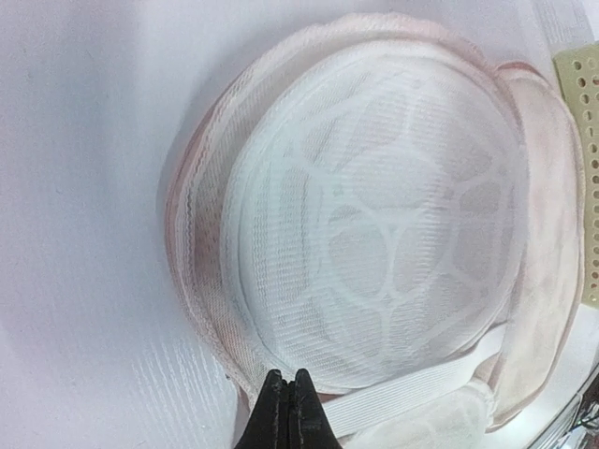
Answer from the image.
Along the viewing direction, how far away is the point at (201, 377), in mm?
About 119mm.
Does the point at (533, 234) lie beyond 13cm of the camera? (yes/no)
Yes.
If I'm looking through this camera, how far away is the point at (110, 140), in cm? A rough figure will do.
About 10cm.
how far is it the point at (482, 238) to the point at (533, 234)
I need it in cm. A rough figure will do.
About 10cm.
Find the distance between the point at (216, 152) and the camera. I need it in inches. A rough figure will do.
About 4in.
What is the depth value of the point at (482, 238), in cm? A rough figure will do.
About 14cm.
